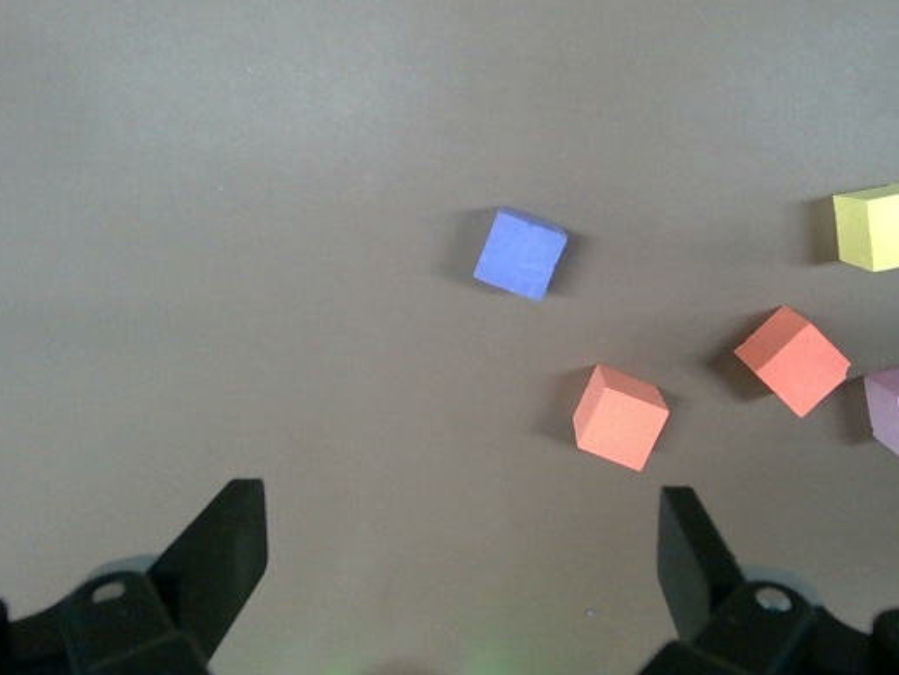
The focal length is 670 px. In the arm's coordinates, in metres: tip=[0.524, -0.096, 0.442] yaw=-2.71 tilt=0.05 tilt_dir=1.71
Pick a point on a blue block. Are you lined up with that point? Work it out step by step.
Blue block: pixel (524, 246)
Going straight down, the gripper lands at: (500, 277)
Offset right in the picture ≈ 0.021 m
Offset up in the picture ≈ 0.024 m
Picture right, in the arm's axes = (cos(yaw), sin(yaw)) = (cos(-2.71), sin(-2.71)) = (-0.908, -0.418)
Picture up, in the arm's axes = (-sin(yaw), cos(yaw)) = (0.418, -0.908)
Move = offset right * picture right + offset up * picture up = 0.021 * (-0.908, -0.418) + 0.024 * (0.418, -0.908) = (-0.009, -0.031) m
Goal = tip + move = (0.524, -0.096) + (-0.009, -0.031) = (0.515, -0.127) m
Length of the move = sqrt((-0.009)^2 + (-0.031)^2) = 0.032 m
Lined up (within 0.02 m)? 0.032 >= 0.02, so no
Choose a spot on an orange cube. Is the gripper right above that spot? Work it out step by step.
Orange cube: pixel (621, 416)
Going straight down, the gripper lands at: (500, 277)
Offset right in the picture ≈ 0.101 m
Offset up in the picture ≈ -0.121 m
Picture right, in the arm's axes = (cos(yaw), sin(yaw)) = (cos(-2.71), sin(-2.71)) = (-0.908, -0.418)
Picture up, in the arm's axes = (-sin(yaw), cos(yaw)) = (0.418, -0.908)
Move = offset right * picture right + offset up * picture up = 0.101 * (-0.908, -0.418) + (-0.121) * (0.418, -0.908) = (-0.142, 0.068) m
Goal = tip + move = (0.524, -0.096) + (-0.142, 0.068) = (0.382, -0.028) m
Length of the move = sqrt((-0.142)^2 + 0.068^2) = 0.157 m
Lined up (within 0.02 m)? 0.157 >= 0.02, so no
